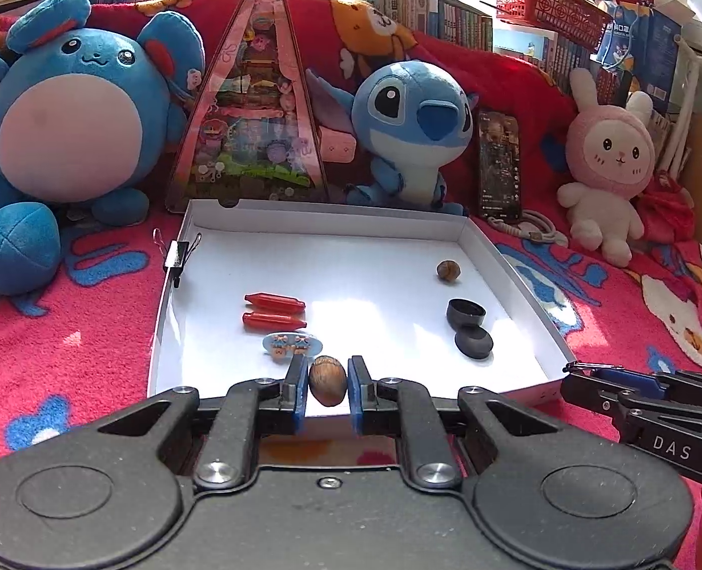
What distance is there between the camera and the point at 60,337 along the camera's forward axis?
0.679 feet

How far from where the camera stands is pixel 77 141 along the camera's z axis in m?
0.245

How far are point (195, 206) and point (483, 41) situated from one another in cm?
50.3

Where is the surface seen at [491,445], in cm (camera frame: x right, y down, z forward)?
(3.0, 3.4, 7.1)

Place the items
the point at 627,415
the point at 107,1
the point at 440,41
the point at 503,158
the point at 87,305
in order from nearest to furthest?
the point at 627,415, the point at 87,305, the point at 107,1, the point at 440,41, the point at 503,158

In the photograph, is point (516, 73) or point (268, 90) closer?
point (268, 90)

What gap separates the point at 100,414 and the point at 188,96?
30.6 cm

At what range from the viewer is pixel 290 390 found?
10.9 cm

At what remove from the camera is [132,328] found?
9.22 inches

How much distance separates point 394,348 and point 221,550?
24.5 cm

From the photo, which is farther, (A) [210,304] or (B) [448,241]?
(B) [448,241]

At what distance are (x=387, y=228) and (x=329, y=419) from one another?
0.248 m

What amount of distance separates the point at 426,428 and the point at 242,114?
1.137 feet

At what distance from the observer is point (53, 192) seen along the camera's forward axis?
26.2 centimetres

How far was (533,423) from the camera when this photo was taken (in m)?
0.081

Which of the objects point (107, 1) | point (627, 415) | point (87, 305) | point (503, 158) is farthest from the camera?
point (503, 158)

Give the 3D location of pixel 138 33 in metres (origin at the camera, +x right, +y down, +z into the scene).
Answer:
(-0.217, -0.262, 0.278)

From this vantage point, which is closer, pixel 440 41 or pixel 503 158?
pixel 440 41

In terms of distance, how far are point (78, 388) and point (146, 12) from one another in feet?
1.220

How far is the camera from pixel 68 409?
0.173 m

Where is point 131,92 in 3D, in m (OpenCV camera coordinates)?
(-0.196, -0.174, 0.264)

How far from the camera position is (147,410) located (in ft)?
0.267

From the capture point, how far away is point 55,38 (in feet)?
0.680
